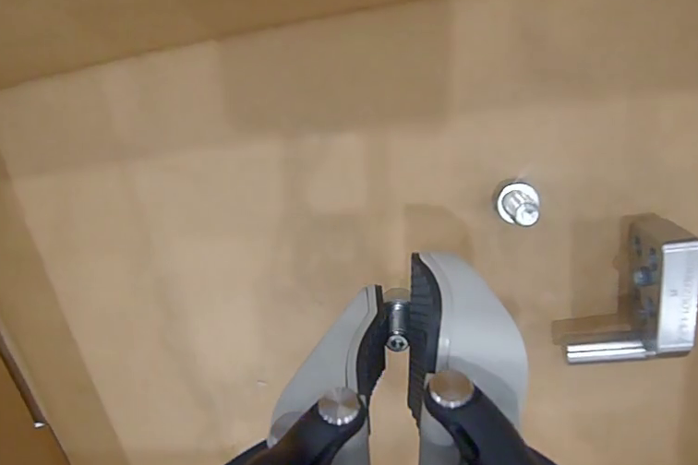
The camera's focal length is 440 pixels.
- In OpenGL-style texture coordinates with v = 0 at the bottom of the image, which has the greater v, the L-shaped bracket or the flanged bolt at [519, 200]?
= the flanged bolt
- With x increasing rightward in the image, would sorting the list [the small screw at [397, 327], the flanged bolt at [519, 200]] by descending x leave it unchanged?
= no
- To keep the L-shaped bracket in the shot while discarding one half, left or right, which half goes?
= left
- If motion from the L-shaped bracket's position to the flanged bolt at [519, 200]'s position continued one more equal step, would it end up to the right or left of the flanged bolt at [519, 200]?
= left
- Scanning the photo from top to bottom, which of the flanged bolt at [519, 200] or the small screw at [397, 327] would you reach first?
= the flanged bolt
